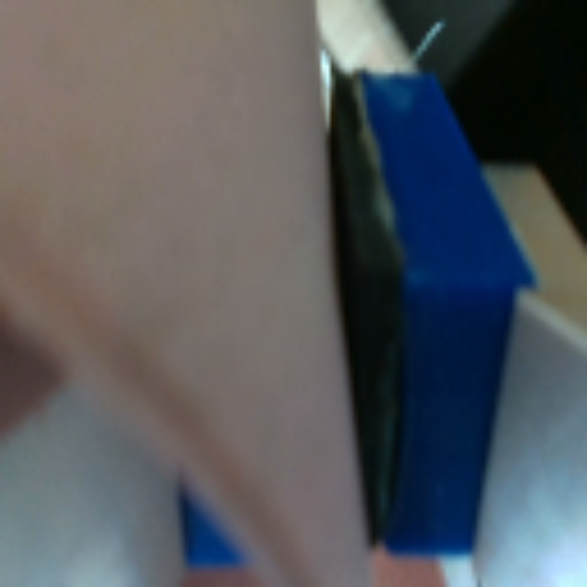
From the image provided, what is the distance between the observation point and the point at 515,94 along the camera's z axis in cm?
36.7

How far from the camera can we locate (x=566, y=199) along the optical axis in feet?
1.206
